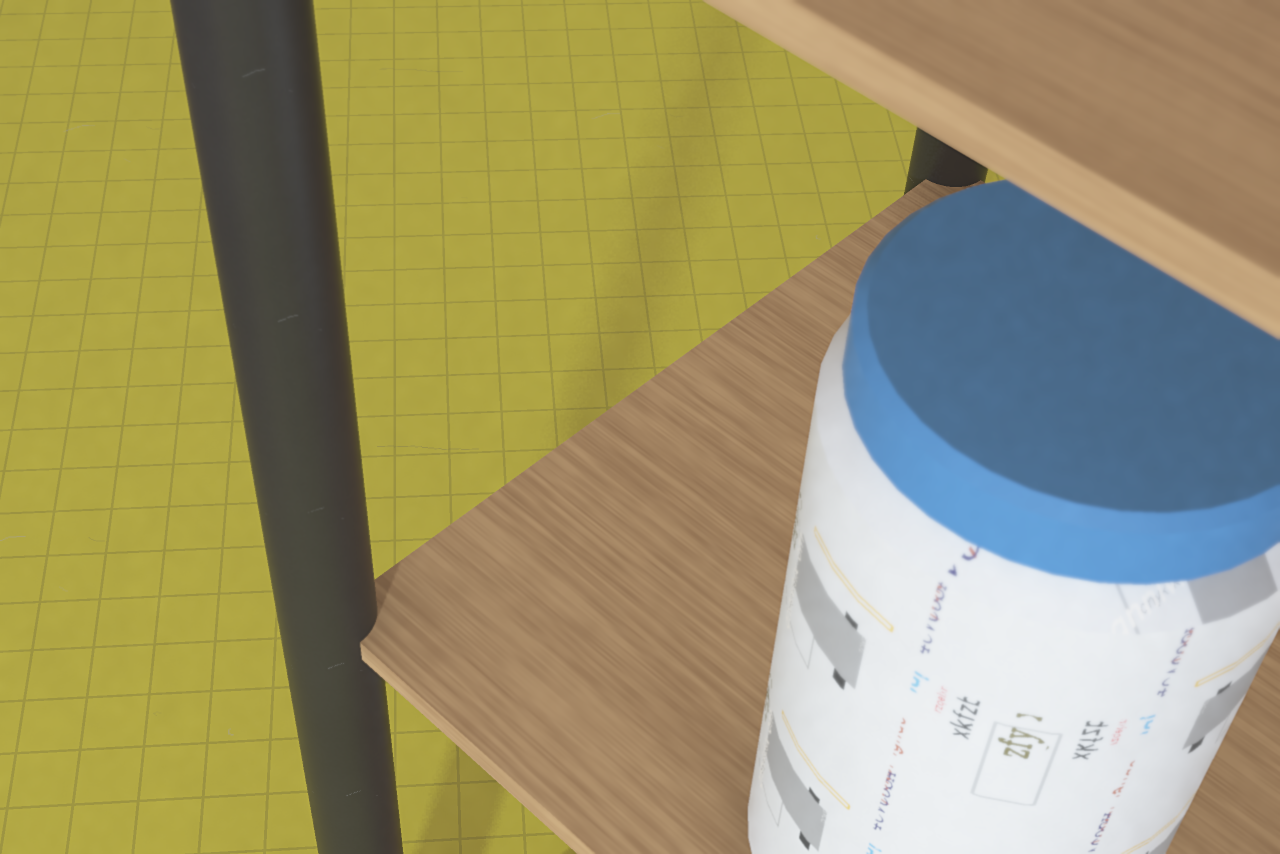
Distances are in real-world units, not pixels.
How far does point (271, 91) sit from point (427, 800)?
38.5 centimetres

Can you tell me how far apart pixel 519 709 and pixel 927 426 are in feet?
0.547

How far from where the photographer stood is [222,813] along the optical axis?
623mm

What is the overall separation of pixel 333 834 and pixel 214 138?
21.9 centimetres

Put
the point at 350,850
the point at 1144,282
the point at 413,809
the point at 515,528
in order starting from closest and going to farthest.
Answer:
1. the point at 1144,282
2. the point at 515,528
3. the point at 350,850
4. the point at 413,809

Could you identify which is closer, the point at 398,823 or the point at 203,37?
the point at 203,37

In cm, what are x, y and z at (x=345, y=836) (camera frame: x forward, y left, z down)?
(45.9, 7.3, 10.2)

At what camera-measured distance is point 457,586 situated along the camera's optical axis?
1.360 ft

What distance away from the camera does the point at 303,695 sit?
41.6cm

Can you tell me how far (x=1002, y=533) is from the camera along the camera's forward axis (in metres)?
0.250

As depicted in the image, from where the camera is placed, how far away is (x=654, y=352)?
0.778 metres

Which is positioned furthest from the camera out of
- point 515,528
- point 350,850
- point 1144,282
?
point 350,850

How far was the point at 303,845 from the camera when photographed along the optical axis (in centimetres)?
61.6

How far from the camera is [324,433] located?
351 mm

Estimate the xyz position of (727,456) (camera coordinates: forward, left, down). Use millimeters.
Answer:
(444, -21, 7)

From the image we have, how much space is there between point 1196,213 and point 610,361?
0.597m

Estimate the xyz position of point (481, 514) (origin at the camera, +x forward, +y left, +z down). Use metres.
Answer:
(0.429, 0.037, 0.020)

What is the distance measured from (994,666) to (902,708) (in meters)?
0.023

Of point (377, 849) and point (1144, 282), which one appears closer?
point (1144, 282)

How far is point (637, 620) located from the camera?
0.410m

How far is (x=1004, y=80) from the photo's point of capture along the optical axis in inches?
7.62

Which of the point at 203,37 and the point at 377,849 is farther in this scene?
the point at 377,849
